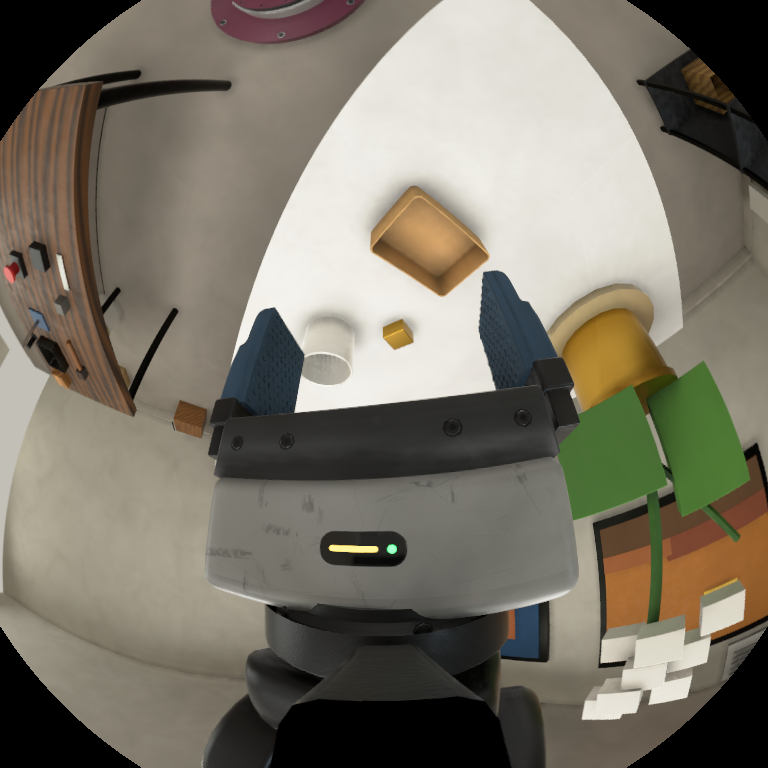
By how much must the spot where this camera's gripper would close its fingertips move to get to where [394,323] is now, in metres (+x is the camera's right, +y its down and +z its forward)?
(0.023, -0.091, 0.422)

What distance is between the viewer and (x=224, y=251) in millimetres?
1087

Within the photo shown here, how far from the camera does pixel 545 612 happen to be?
1402mm

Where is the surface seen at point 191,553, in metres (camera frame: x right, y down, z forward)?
(-2.015, 1.774, 1.973)

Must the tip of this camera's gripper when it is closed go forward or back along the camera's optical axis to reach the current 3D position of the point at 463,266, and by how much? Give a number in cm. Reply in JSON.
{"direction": "forward", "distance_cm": 27.8}

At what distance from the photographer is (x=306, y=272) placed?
1.460 ft

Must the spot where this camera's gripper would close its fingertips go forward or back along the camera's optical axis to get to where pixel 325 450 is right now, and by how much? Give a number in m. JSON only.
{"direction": "back", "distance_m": 0.061}

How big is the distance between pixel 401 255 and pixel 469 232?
0.386 ft

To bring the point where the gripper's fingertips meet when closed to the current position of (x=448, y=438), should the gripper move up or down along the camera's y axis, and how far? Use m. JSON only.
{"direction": "down", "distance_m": 0.045}

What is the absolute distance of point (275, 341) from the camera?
118 millimetres

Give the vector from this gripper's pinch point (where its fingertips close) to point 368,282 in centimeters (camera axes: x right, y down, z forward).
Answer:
(-2.7, -15.1, 34.3)

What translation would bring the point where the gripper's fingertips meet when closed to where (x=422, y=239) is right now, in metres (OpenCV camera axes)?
(0.063, -0.200, 0.267)

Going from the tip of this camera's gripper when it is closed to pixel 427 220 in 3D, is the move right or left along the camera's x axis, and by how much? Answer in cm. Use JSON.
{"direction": "right", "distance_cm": 6.8}

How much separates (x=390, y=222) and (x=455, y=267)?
153 mm

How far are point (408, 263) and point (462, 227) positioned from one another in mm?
110

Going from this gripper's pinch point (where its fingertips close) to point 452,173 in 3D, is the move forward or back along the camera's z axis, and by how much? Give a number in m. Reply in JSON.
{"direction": "forward", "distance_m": 0.173}

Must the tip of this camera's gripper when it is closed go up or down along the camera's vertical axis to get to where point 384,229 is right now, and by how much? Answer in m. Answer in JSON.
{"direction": "up", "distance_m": 0.176}

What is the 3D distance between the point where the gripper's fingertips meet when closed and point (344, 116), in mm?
332

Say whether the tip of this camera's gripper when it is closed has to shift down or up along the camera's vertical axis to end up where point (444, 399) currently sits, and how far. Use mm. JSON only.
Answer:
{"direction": "down", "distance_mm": 36}

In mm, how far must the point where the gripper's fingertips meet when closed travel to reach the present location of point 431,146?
328
